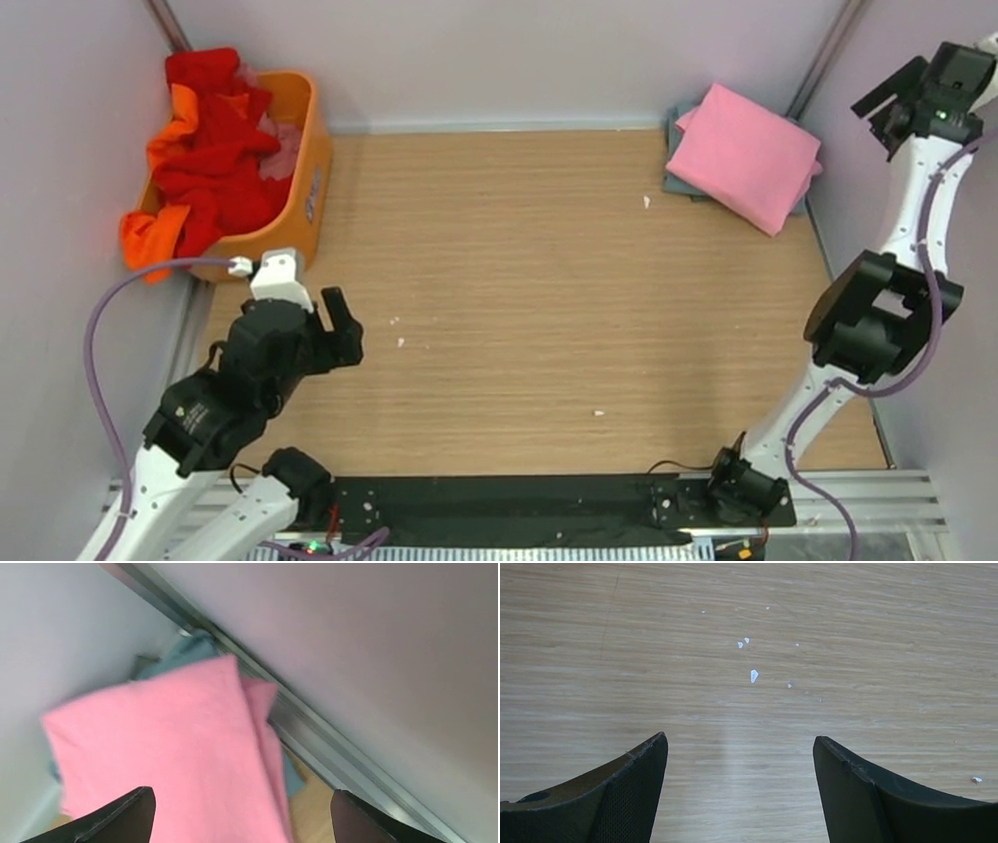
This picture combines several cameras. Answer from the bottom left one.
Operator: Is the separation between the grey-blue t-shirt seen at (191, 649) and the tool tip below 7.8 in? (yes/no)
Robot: No.
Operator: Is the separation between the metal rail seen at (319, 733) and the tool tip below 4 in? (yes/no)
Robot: No.
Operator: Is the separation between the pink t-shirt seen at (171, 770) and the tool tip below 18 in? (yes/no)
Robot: Yes.
